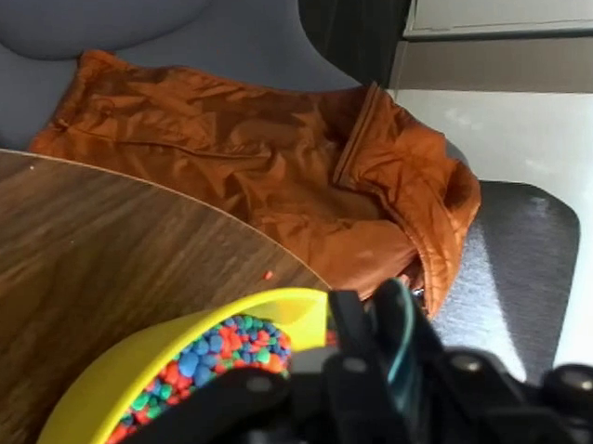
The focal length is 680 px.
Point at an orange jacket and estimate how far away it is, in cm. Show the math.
Location: (256, 153)
Edges: (79, 62), (464, 236)
Span in the image = √((464 − 79)² + (236 − 62)²) = 422 px
Real span ≈ 57.1 cm
Depth = focal length × real span / span in the image = 680 × 57.1 / 422 = 92.0 cm
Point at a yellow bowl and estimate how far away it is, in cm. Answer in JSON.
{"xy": [71, 410], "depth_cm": 22.7}
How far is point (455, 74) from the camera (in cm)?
205.8
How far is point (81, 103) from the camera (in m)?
0.881
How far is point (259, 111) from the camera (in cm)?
94.1
